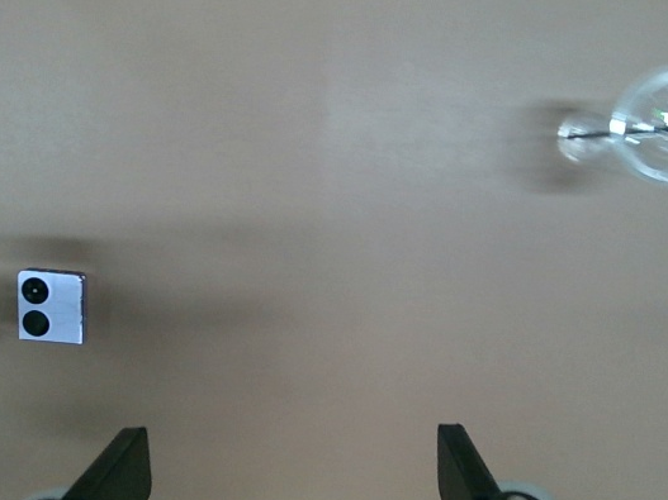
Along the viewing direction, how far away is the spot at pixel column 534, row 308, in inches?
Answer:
23.0 inches
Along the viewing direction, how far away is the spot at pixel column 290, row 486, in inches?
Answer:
24.5 inches
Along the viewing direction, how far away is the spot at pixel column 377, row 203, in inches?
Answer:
22.2 inches
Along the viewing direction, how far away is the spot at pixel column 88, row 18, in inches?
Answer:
20.8 inches
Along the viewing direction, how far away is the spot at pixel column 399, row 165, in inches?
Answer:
21.9 inches
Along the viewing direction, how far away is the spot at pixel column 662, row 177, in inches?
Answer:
16.3 inches
